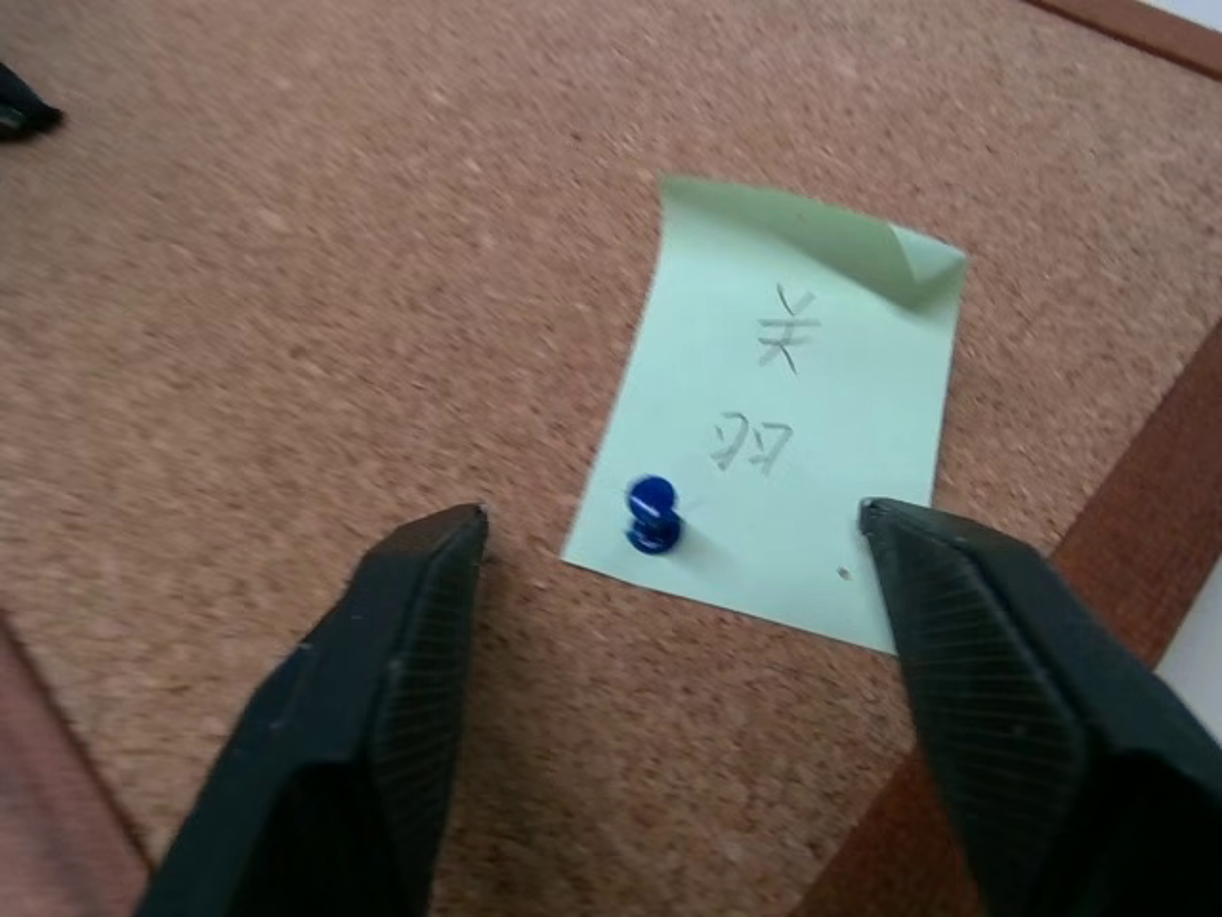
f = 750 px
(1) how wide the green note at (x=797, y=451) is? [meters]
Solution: 0.053 m.
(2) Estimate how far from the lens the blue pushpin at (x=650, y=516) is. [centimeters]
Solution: 10.3 cm.
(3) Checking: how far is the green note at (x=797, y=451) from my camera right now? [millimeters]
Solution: 120 mm.
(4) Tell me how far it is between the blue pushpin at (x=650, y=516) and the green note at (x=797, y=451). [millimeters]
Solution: 31 mm.
